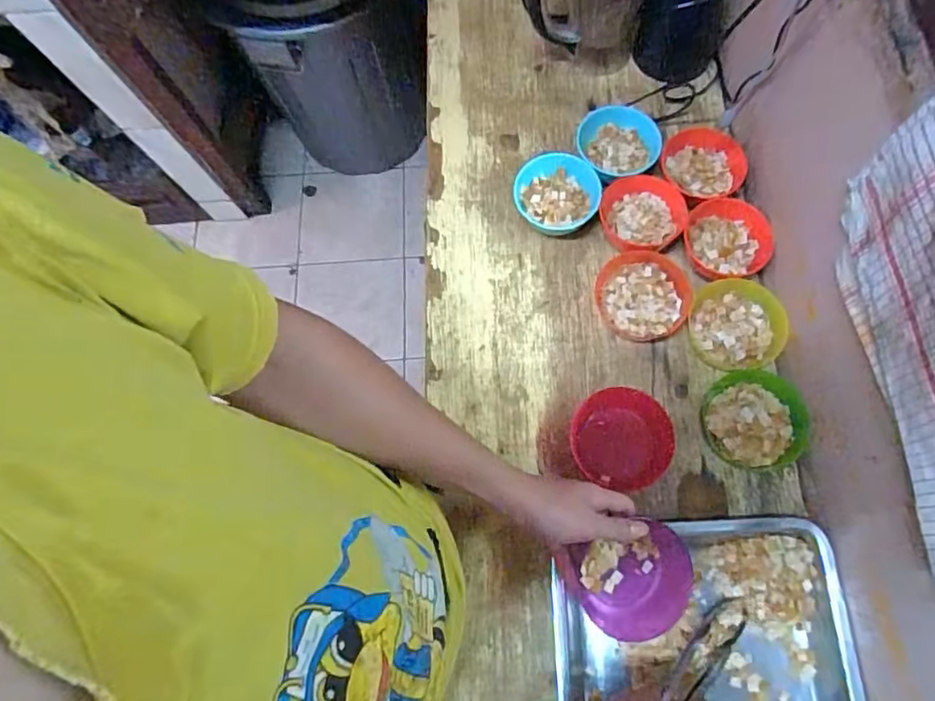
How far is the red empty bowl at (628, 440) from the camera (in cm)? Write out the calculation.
Endpoints: (623, 386), (623, 493)
True size ≈ 12.5 cm
Size in the image = 493 − 386 = 107 px
Focal length ≈ 570 px
Depth = focal length × true size / size in the image = 570 × 12.5 / 107 = 66.6 cm
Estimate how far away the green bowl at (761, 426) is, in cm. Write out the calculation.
Endpoints: (699, 421), (809, 421)
True size ≈ 13.1 cm
Size in the image = 809 − 699 = 110 px
Depth = focal length × true size / size in the image = 570 × 13.1 / 110 = 67.9 cm
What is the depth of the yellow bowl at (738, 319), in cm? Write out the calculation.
Endpoints: (687, 327), (789, 327)
True size ≈ 12.9 cm
Size in the image = 789 − 687 = 102 px
Depth = focal length × true size / size in the image = 570 × 12.9 / 102 = 72.1 cm
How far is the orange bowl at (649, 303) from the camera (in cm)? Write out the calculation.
Endpoints: (594, 296), (692, 296)
True size ≈ 12.6 cm
Size in the image = 692 − 594 = 98 px
Depth = focal length × true size / size in the image = 570 × 12.6 / 98 = 73.3 cm
